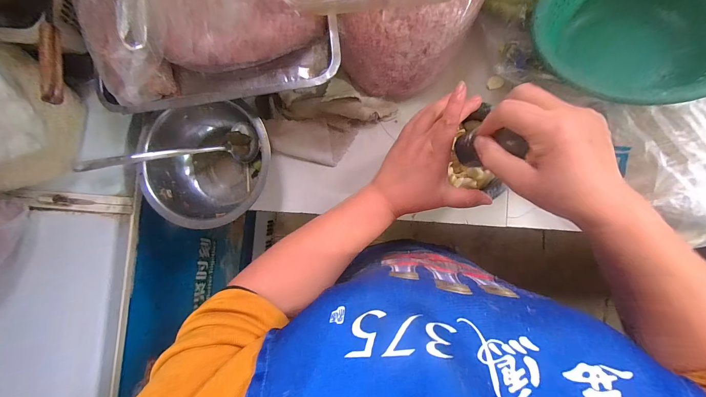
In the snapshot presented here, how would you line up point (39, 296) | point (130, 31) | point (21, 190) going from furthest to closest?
point (39, 296), point (21, 190), point (130, 31)

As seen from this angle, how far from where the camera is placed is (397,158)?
389mm

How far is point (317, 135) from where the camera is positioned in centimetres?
55.5

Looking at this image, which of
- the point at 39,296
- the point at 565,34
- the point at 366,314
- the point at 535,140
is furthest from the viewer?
the point at 39,296

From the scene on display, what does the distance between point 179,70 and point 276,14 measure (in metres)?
0.205

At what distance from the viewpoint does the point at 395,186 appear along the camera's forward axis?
36.9 cm

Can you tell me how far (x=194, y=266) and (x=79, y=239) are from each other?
0.241m

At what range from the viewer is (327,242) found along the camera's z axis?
13.64 inches

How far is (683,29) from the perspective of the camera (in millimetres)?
389

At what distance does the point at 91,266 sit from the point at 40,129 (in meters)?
0.360

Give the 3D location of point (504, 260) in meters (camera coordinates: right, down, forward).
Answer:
(0.690, 0.283, 1.388)

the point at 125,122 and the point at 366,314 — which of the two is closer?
the point at 366,314

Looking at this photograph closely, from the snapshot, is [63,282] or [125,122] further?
[63,282]

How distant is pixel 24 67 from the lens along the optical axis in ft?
1.491

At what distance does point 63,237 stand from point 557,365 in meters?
0.781

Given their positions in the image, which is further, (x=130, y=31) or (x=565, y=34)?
(x=565, y=34)

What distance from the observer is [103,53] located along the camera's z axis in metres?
0.408

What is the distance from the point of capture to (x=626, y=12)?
415 millimetres

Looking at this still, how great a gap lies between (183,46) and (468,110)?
1.316 ft

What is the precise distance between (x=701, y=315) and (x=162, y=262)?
2.620ft

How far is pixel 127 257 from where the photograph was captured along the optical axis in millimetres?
558

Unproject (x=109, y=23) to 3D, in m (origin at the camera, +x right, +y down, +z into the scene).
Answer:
(-0.307, -0.221, 0.385)

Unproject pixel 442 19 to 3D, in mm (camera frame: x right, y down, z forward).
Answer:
(124, -249, 424)
